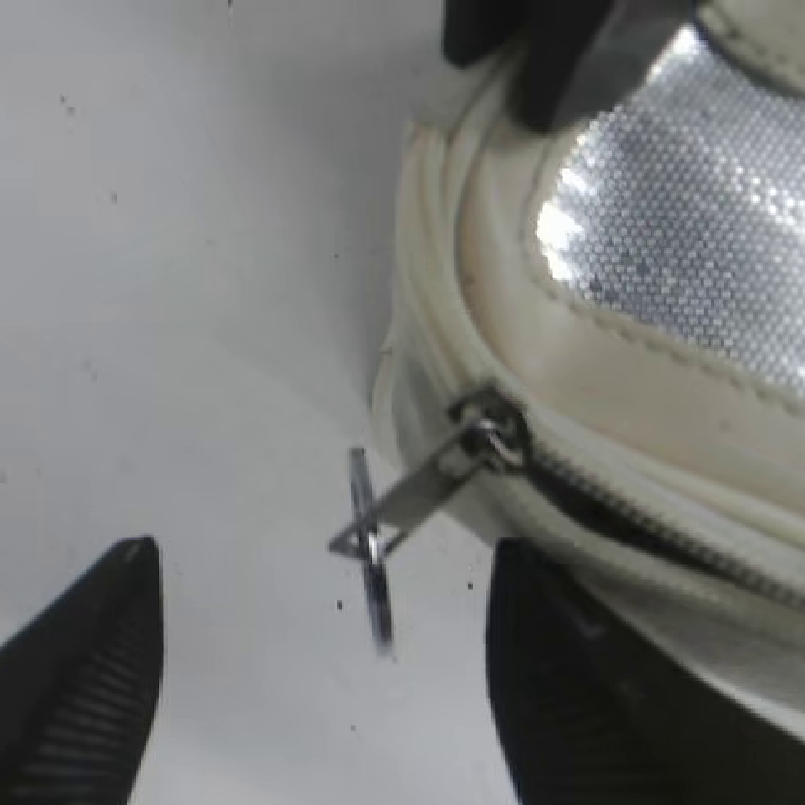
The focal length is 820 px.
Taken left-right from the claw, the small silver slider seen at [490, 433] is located 0.020 m right.
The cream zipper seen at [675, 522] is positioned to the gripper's right.
